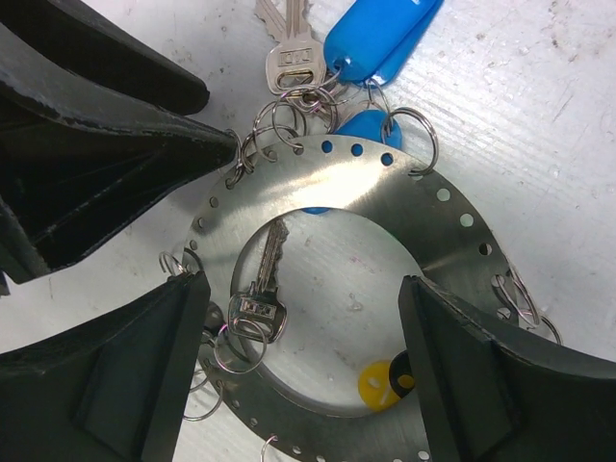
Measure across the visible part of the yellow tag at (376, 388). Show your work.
Real size ≈ 1.9 cm
Opposite edges: (371, 364), (382, 409)
Size in pixels = sqrt((382 - 371)^2 + (409 - 364)^2) = 46 px
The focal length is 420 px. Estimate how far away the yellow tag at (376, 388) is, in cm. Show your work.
Depth = focal length * real size / size in pixels = 420 * 1.9 / 46 = 17.3 cm
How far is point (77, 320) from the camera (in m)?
0.218
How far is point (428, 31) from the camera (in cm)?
15.0
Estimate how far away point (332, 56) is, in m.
0.154
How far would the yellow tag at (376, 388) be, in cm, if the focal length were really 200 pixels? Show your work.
Depth = focal length * real size / size in pixels = 200 * 1.9 / 46 = 8.3 cm
